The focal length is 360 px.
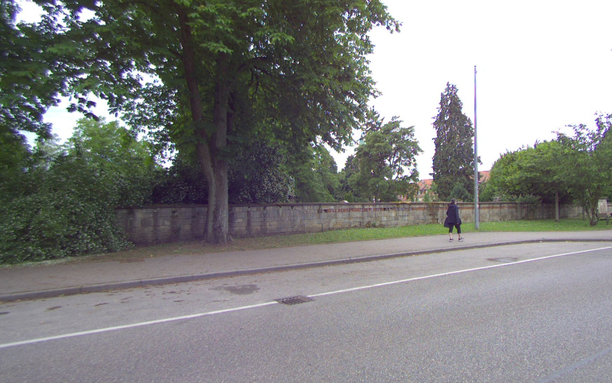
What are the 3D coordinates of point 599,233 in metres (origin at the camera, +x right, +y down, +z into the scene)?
(13.32, 1.81, 15.91)

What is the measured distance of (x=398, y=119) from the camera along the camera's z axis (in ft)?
176

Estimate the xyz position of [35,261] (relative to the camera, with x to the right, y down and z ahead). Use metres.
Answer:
(-6.65, 1.65, 8.94)

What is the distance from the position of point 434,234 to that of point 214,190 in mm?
9172

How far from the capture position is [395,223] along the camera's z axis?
63.2ft

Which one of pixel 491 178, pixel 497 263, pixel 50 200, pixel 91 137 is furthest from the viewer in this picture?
pixel 91 137

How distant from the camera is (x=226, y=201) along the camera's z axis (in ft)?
47.6

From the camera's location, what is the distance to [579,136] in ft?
67.4

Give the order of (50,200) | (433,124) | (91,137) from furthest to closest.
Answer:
(433,124), (91,137), (50,200)

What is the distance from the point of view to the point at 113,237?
11.1 meters

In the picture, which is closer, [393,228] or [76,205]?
[76,205]

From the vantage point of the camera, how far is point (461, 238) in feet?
45.3

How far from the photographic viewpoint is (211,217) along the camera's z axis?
40.5ft

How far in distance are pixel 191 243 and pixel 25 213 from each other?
4.39 m

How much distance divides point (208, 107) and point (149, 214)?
4.61m

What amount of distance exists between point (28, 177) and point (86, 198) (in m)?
1.65

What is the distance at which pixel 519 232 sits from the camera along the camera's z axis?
15.7 meters

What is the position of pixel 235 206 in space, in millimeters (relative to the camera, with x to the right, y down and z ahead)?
(-2879, 580, 14702)

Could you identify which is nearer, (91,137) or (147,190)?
(147,190)

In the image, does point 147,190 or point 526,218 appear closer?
point 147,190

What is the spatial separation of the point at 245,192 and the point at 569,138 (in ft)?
63.7

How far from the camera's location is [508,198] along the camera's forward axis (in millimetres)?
26788

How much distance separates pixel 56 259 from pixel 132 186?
5.24 metres
